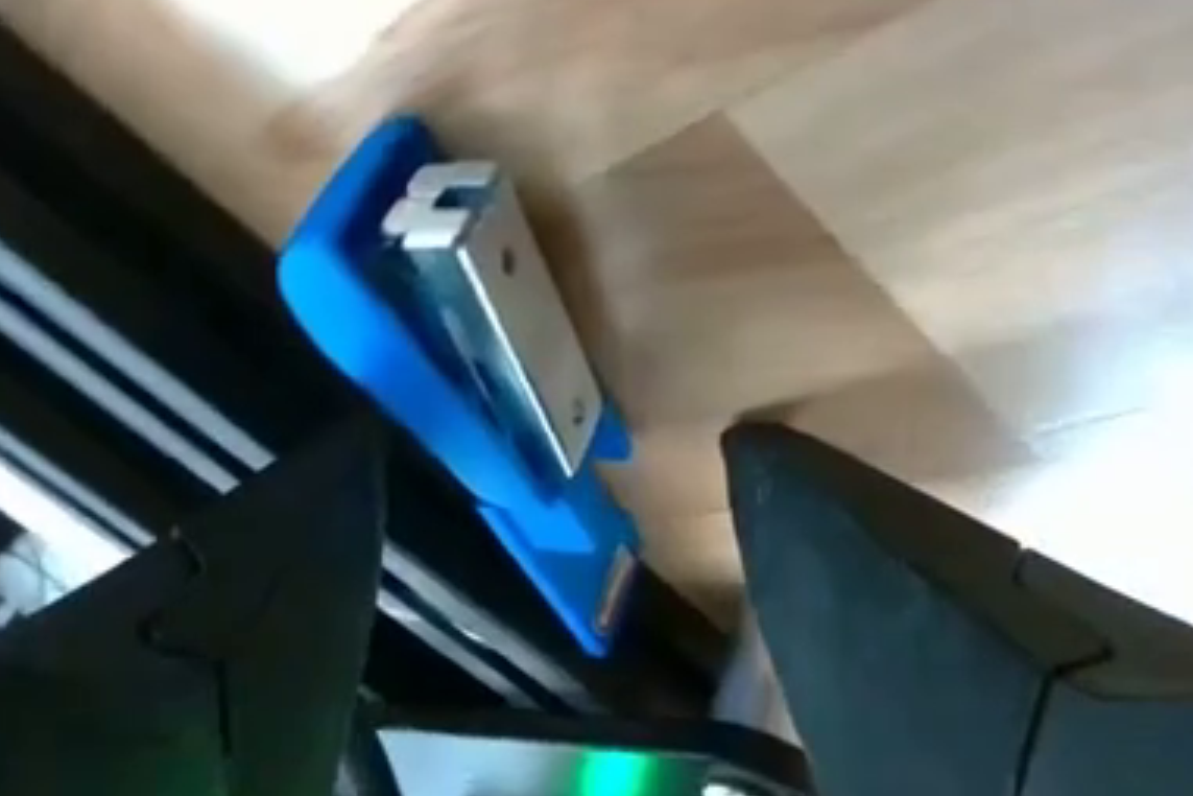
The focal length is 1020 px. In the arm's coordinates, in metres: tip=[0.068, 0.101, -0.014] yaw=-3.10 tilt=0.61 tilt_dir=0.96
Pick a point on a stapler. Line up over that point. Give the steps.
Stapler: pixel (477, 346)
Where the gripper would land: (560, 457)
Offset right in the image ≈ -0.007 m
Offset up in the image ≈ 0.022 m
Image right, in the arm's axes = (cos(yaw), sin(yaw)) = (cos(-3.10), sin(-3.10)) = (-0.999, -0.042)
Image up, in the arm's axes = (-sin(yaw), cos(yaw)) = (0.042, -0.999)
Move = offset right * image right + offset up * image up = -0.007 * (-0.999, -0.042) + 0.022 * (0.042, -0.999) = (0.008, -0.022) m
Target = tip + move = (0.068, 0.101) + (0.008, -0.022) = (0.076, 0.079) m
Distance to move = sqrt(0.008^2 + (-0.022)^2) = 0.023 m
Lined up before moving (within 0.02 m)? 0.023 >= 0.02, so no
